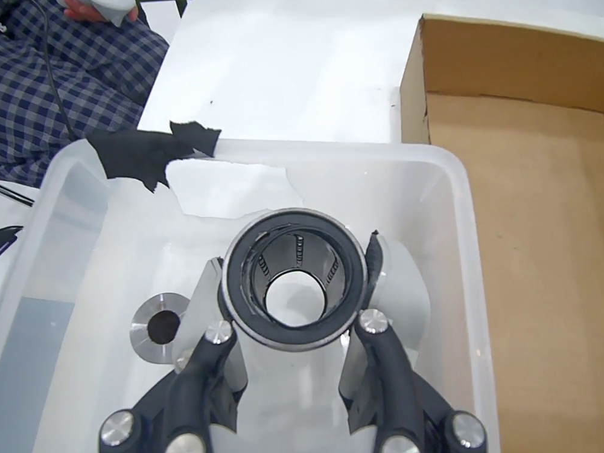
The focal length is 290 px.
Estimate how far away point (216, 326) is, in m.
0.090
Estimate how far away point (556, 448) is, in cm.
16.3
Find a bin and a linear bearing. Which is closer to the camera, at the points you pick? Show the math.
Bin: at (322, 150), depth ≈ 13.3 cm
Linear bearing: at (238, 293), depth ≈ 10.1 cm
Comparison: 10.1 < 13.3
Closer to the camera: linear bearing
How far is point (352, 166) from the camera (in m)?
0.137
